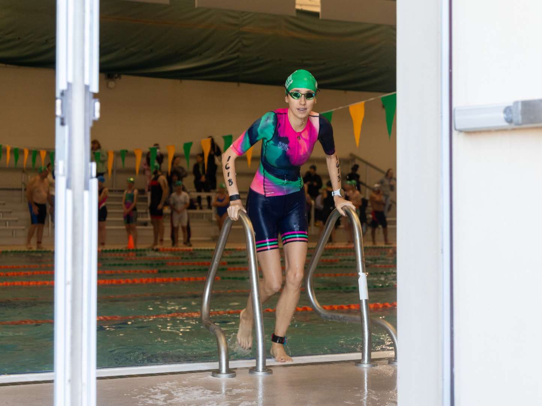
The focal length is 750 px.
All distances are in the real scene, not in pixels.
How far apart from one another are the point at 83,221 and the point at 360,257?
2599mm

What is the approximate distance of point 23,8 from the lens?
1306 cm

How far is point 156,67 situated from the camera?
14.7m

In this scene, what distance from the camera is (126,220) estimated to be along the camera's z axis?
1655 cm

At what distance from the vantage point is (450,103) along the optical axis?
1.97 m

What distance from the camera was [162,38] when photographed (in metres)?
14.5

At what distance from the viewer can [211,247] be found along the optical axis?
56.8ft

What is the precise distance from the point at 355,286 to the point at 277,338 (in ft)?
18.2

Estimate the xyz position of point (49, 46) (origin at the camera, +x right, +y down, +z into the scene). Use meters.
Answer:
(-4.01, -2.84, 13.69)

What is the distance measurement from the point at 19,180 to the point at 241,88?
6926mm

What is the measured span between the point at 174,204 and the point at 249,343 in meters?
11.5

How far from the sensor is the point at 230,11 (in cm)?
1455

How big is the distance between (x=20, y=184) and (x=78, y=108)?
18648 millimetres

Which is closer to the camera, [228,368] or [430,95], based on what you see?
[430,95]

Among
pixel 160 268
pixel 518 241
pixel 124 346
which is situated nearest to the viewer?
pixel 518 241

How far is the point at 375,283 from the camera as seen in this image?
10.2 meters

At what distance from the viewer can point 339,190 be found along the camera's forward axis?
509cm

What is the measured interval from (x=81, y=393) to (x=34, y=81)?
19.4m

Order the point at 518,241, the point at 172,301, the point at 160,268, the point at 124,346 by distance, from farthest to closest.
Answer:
1. the point at 160,268
2. the point at 172,301
3. the point at 124,346
4. the point at 518,241

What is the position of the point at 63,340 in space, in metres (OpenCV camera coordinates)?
(-0.57, 0.38, 2.06)

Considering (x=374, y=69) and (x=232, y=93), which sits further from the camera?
(x=232, y=93)

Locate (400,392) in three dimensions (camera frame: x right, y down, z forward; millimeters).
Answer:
(369, 543, 2133)

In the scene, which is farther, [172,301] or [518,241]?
[172,301]
